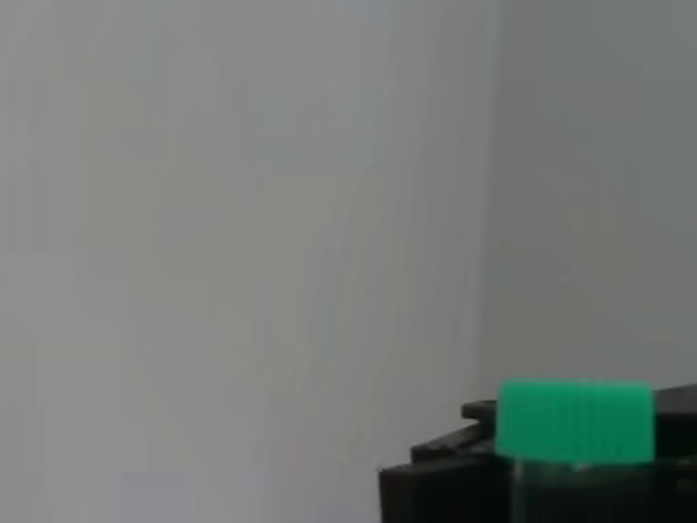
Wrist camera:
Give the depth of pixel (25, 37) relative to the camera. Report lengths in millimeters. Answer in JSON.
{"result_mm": 541}
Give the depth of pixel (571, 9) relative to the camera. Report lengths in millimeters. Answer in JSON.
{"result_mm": 999}
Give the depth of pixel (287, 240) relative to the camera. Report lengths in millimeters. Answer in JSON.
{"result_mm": 762}
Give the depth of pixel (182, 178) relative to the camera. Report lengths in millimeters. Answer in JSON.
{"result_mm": 658}
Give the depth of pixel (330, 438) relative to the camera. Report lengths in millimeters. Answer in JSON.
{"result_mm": 831}
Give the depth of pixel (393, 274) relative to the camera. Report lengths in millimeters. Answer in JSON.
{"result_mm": 902}
